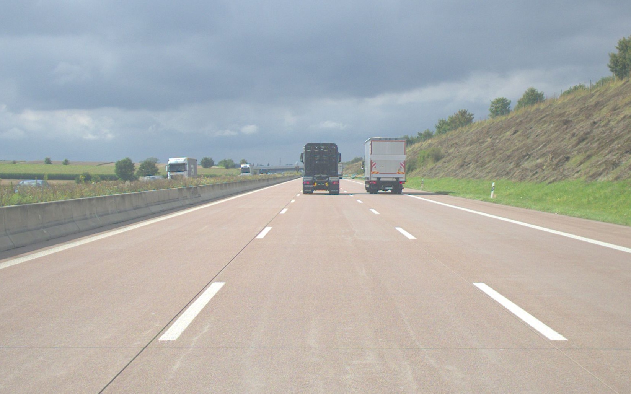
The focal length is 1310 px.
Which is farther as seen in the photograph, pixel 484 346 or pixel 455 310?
pixel 455 310

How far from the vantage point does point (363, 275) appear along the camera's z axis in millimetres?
19011

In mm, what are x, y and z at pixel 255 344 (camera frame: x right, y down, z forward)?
(-528, 1291, 11547)

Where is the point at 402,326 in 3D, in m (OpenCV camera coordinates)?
(0.86, 1.27, 12.92)

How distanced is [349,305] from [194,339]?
11.0ft

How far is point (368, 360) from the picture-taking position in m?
10.6

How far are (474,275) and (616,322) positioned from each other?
580 cm

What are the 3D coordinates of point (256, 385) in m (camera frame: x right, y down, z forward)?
(-0.42, 1.33, 9.35)

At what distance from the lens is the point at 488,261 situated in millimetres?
21950

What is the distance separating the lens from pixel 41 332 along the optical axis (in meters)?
12.3

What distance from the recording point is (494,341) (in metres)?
11.8

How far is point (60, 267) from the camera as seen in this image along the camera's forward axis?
2041 centimetres

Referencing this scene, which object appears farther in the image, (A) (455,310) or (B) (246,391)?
(A) (455,310)

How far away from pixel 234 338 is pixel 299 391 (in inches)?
107

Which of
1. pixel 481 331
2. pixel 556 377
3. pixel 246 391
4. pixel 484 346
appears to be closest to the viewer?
pixel 246 391

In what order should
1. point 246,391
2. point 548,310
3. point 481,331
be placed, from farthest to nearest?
point 548,310 → point 481,331 → point 246,391

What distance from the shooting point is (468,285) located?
17432 millimetres

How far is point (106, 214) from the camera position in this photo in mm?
35629

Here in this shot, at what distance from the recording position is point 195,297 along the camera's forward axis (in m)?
15.8

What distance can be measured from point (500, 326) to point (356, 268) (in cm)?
758

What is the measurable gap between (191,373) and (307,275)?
899 cm

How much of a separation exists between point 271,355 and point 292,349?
375 mm

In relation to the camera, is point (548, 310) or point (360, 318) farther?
point (548, 310)
